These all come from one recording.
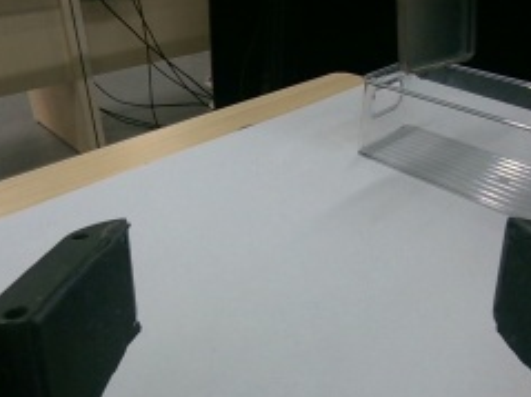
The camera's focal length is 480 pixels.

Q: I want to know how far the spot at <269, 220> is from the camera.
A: roughly 14.4in
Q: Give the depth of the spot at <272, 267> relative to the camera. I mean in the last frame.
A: roughly 12.6in
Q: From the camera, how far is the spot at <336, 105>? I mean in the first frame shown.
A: roughly 22.4in
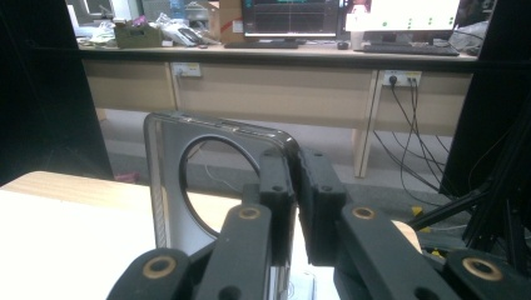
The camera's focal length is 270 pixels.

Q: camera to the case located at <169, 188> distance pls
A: roughly 6.6in
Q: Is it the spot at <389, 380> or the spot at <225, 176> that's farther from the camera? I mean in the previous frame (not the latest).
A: the spot at <225, 176>
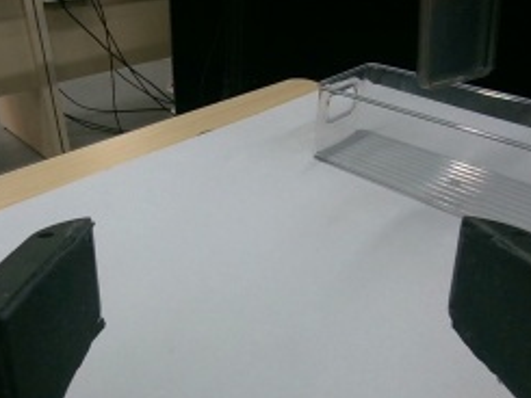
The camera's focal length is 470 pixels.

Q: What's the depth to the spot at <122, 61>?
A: roughly 68.2in
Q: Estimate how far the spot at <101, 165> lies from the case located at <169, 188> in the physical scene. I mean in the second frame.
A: roughly 61.2in
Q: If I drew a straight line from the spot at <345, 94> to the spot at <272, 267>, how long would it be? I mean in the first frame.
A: roughly 13.9in
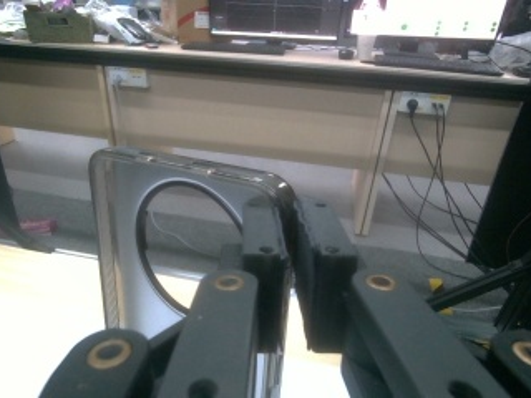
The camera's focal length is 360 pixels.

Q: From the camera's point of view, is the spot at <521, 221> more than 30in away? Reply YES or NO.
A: YES
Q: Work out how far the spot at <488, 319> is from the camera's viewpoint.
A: roughly 49.9in
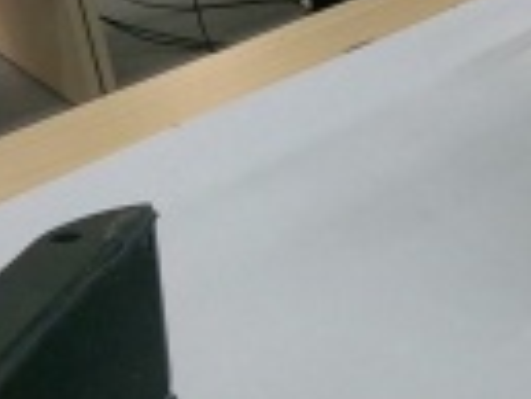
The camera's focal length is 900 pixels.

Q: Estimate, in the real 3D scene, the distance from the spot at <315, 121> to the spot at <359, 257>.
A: roughly 4.5in
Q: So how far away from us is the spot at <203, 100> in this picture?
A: roughly 20.1in
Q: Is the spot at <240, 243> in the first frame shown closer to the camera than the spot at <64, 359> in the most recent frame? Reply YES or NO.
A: NO
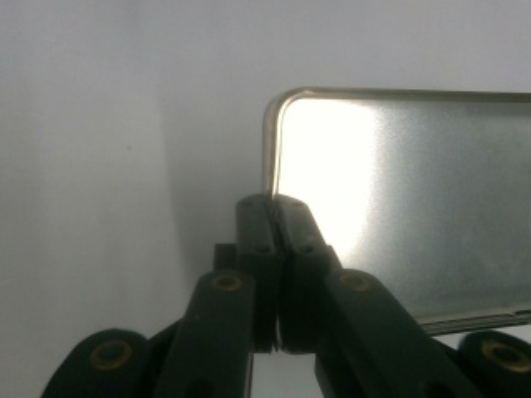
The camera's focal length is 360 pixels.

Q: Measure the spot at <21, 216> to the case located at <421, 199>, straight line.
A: roughly 5.2in
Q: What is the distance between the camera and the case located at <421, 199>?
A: roughly 4.2in
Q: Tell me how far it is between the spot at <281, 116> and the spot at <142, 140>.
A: roughly 2.9in
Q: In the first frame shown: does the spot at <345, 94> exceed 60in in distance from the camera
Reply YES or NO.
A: NO
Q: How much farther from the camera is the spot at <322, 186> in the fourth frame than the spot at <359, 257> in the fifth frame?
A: 71.4in
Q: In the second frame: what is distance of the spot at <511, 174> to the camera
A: roughly 39.6in
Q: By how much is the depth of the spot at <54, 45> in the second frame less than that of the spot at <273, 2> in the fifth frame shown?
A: 37.8in
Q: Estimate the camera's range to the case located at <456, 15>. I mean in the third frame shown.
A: roughly 13.9in
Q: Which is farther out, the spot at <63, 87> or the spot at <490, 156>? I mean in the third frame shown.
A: the spot at <63, 87>
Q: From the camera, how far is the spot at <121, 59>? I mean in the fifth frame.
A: roughly 81.6in
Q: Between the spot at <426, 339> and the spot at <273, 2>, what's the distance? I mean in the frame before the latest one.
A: roughly 76.0in
